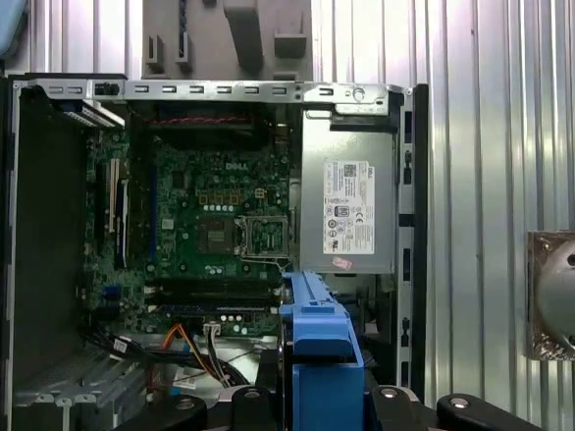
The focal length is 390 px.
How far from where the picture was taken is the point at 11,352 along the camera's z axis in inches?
12.21

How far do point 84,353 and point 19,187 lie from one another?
8.76 inches

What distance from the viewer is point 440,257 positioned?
0.489 metres

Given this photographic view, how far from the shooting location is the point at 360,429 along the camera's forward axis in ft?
0.375

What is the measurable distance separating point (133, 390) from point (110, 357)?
0.228ft

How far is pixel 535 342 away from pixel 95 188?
57.0cm

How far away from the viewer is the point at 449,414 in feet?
0.345

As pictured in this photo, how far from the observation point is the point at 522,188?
491mm

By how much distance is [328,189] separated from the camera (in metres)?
0.326

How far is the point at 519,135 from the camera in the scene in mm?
493

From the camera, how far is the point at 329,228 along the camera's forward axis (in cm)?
32.4

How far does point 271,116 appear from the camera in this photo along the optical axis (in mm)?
354

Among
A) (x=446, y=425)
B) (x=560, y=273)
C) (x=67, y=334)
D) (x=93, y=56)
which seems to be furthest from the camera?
(x=93, y=56)

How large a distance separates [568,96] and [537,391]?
0.378m

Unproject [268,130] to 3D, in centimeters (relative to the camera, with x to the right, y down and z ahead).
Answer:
(-1.9, -8.3, 38.0)

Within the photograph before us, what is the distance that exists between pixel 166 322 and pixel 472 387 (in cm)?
38.8

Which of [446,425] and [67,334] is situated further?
[67,334]

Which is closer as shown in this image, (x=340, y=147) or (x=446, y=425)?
(x=446, y=425)

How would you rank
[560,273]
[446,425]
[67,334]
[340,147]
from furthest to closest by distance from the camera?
[560,273], [67,334], [340,147], [446,425]

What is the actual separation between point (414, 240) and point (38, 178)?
33.5 centimetres

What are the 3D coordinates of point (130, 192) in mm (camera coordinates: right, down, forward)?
(-160, -23, 396)

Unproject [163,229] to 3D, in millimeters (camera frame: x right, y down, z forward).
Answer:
(-148, 16, 463)

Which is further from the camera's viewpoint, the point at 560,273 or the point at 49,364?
the point at 560,273
